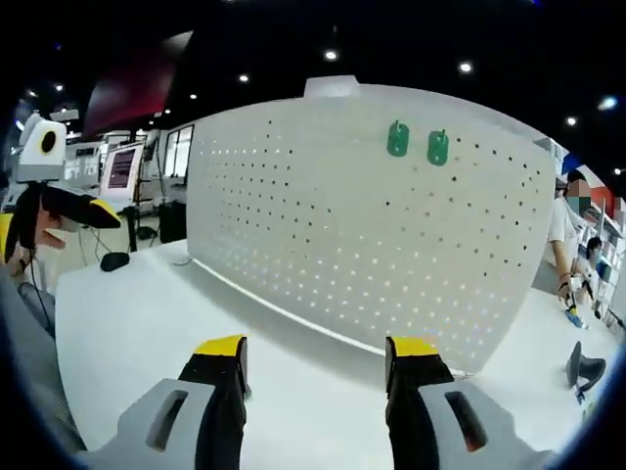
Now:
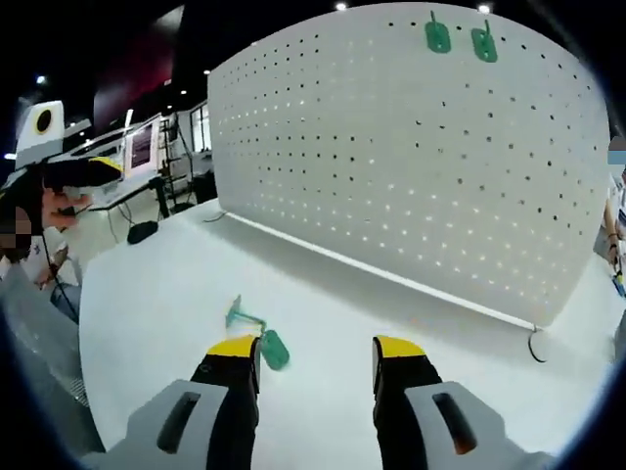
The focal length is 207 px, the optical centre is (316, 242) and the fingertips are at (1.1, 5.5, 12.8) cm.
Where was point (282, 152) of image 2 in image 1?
[252, 210]
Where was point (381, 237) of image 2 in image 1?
[342, 295]
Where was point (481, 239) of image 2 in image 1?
[432, 300]
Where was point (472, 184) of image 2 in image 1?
[423, 257]
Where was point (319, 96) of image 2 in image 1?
[290, 167]
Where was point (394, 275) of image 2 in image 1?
[339, 334]
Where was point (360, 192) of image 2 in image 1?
[318, 256]
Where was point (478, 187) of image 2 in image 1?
[429, 260]
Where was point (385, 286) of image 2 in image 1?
[331, 343]
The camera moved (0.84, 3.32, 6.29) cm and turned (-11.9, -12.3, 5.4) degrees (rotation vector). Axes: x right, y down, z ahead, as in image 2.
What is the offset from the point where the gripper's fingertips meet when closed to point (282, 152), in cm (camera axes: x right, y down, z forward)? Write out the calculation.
In image 1: (252, 210)
Lens distortion: too large to triangulate
Depth by eye ≈ 29.4 cm
Right of the camera ≈ -5.2 cm
Down from the camera ≈ -13.8 cm
Offset = (right, down, depth) − fingertips = (-5.2, -13.8, 29.4) − (1.1, 5.5, 12.8) = (-6.3, -19.3, 16.6) cm
Would closing now pinch that exact spot? no
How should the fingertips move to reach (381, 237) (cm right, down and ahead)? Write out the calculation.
In image 1: (342, 295)
Lens distortion: too large to triangulate
Depth by eye ≈ 25.6 cm
Right of the camera ≈ 8.4 cm
Down from the camera ≈ -0.6 cm
Offset = (right, down, depth) − fingertips = (8.4, -0.6, 25.6) − (1.1, 5.5, 12.8) = (7.3, -6.1, 12.8) cm
Would closing now pinch that exact spot? no
